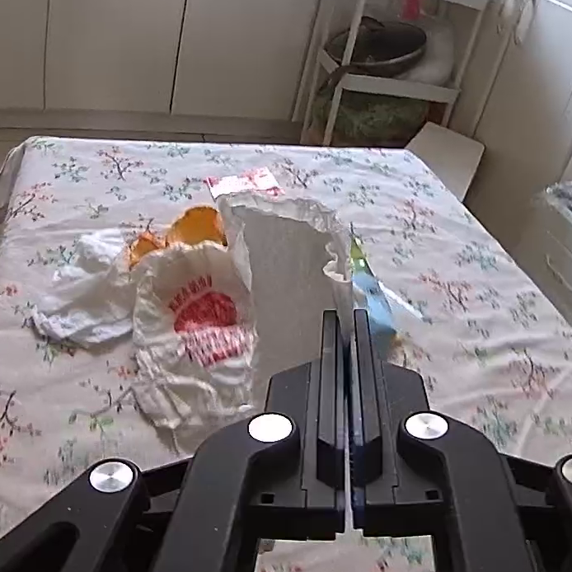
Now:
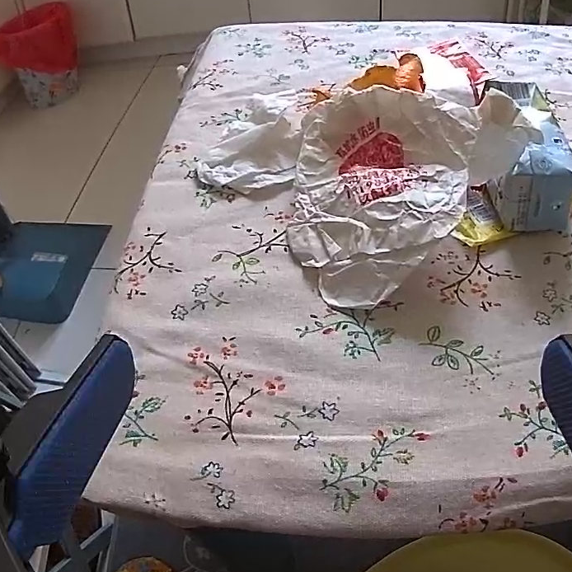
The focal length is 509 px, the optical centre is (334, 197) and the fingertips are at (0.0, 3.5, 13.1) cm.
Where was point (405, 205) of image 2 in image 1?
[247, 369]
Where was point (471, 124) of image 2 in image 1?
[293, 277]
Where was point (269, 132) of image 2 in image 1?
[101, 282]
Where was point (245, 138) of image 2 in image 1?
[78, 287]
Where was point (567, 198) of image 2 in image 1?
[386, 347]
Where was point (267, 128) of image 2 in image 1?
[99, 278]
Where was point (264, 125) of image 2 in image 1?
[95, 275]
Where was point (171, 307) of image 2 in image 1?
[42, 473]
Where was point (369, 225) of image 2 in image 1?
[215, 387]
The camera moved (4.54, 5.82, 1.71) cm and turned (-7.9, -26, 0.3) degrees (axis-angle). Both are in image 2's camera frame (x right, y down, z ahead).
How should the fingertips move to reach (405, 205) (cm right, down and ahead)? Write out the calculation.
In image 1: (247, 369)
Lens distortion: too large to triangulate
Depth ≈ 28.0 cm
Right of the camera = (x − centre x) × depth / focal length = (405 − 334) × 28.0 / 509 = 3.9 cm
Down from the camera = (y − centre y) × depth / focal length = (205 − 197) × 28.0 / 509 = 0.4 cm
From the fingertips = (right, down, depth) − fingertips = (3.9, 0.4, 28.0) − (0.0, 3.5, 13.1) = (3.9, -3.1, 14.9) cm
Between the fingers? no
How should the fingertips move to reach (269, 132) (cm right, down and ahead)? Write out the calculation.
In image 1: (101, 282)
Lens distortion: too large to triangulate
Depth ≈ 36.4 cm
Right of the camera = (x − centre x) × depth / focal length = (269 − 334) × 36.4 / 509 = -4.6 cm
Down from the camera = (y − centre y) × depth / focal length = (132 − 197) × 36.4 / 509 = -4.6 cm
From the fingertips = (right, down, depth) − fingertips = (-4.6, -4.6, 36.4) − (0.0, 3.5, 13.1) = (-4.6, -8.1, 23.3) cm
Between the fingers? no
